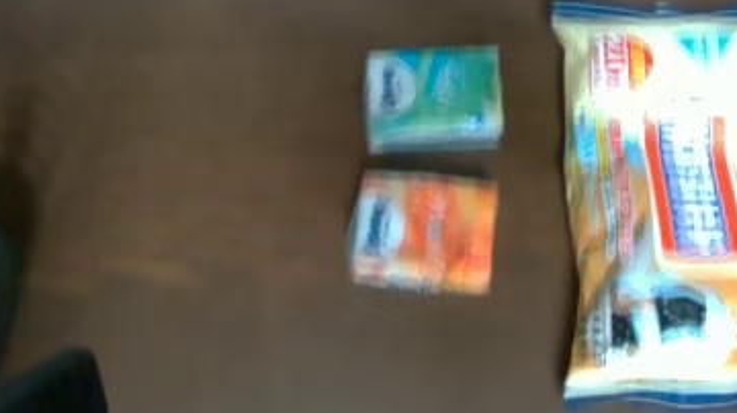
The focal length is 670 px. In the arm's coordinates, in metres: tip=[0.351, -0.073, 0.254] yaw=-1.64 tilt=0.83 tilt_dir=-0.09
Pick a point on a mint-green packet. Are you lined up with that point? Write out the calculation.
Mint-green packet: at (430, 86)
Where the gripper would land if it went straight down: (407, 401)
Offset right in the picture ≈ 0.010 m
Offset up in the picture ≈ 0.161 m
Picture right, in the arm's axes = (cos(yaw), sin(yaw)) = (cos(-1.64), sin(-1.64)) = (-0.069, -0.998)
Picture up, in the arm's axes = (-sin(yaw), cos(yaw)) = (0.998, -0.069)
Move = offset right * picture right + offset up * picture up = 0.010 * (-0.069, -0.998) + 0.161 * (0.998, -0.069) = (0.160, -0.021) m
New position = tip + move = (0.351, -0.073) + (0.160, -0.021) = (0.511, -0.094) m
Length of the move = sqrt(0.160^2 + (-0.021)^2) = 0.161 m
Lined up (within 0.02 m)? 0.161 >= 0.02, so no
